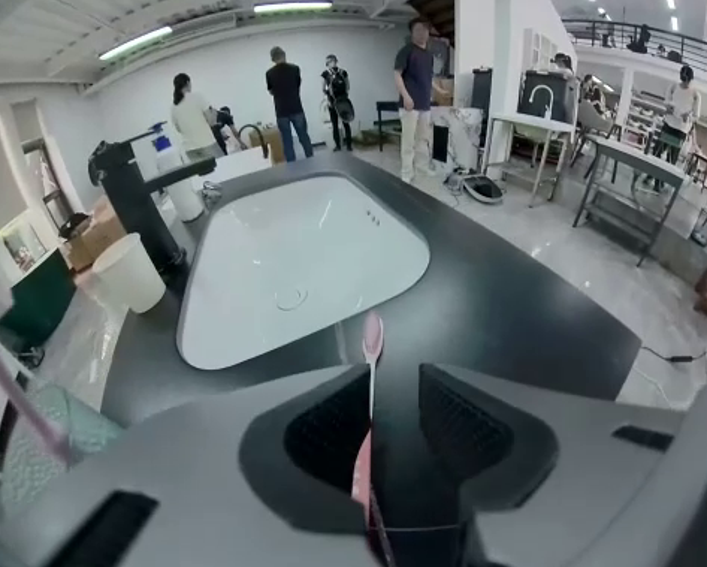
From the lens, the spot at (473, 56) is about 1747 mm away.
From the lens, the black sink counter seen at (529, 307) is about 171 mm away.
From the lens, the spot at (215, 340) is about 210 mm away.
